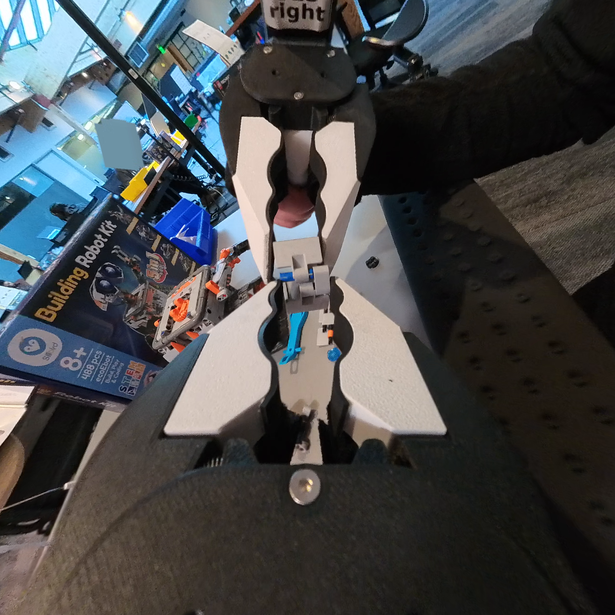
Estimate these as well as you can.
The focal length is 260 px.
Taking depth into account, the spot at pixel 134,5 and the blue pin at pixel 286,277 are 7482 mm apart.
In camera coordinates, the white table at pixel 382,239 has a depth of 339 mm.
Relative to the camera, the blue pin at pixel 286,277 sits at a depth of 132 mm.
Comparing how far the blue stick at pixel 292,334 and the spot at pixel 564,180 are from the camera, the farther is the spot at pixel 564,180.
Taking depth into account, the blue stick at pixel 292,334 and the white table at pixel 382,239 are 171 mm apart.
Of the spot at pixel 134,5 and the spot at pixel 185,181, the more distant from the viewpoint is the spot at pixel 134,5.
